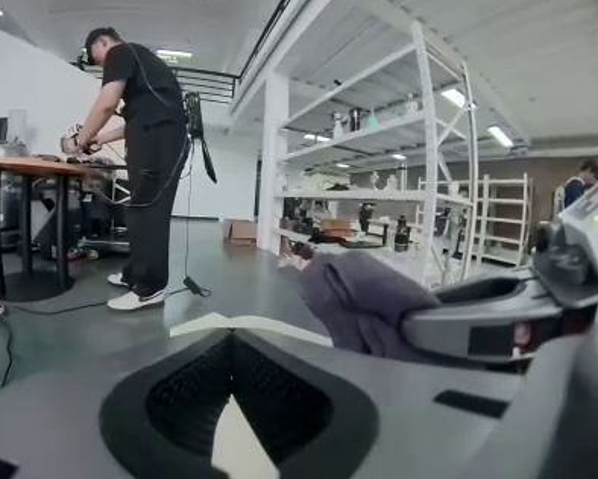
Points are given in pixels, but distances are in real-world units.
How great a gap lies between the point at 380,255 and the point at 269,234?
151.0 cm

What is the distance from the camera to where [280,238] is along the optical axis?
9.642 ft

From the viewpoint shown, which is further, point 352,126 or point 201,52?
point 201,52

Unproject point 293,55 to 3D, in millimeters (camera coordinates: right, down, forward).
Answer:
(67, -2108, 2215)

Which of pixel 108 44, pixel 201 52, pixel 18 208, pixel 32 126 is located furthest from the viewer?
pixel 201 52

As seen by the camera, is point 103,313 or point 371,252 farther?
point 371,252

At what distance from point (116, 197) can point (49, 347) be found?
2.090 m

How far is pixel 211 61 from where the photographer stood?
568.2 centimetres

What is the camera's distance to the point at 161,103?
2.771 feet

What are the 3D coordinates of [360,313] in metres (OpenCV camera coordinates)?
(0.047, 0.055, 0.176)

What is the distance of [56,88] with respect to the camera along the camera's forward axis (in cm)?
173.9

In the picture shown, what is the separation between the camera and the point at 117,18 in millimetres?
3062

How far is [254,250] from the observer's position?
2.856m

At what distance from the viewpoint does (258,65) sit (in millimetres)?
2779

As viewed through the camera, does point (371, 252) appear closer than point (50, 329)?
No

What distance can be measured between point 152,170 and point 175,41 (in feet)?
23.357

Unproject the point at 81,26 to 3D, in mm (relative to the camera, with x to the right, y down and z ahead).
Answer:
(-5407, -5870, 2721)

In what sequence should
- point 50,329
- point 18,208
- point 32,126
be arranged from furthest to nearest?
point 32,126, point 18,208, point 50,329

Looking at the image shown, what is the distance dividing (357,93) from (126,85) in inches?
65.63

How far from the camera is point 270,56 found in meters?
2.516

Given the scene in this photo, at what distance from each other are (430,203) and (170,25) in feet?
23.755

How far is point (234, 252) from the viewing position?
261.4 centimetres

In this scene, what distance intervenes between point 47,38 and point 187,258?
8.125 metres
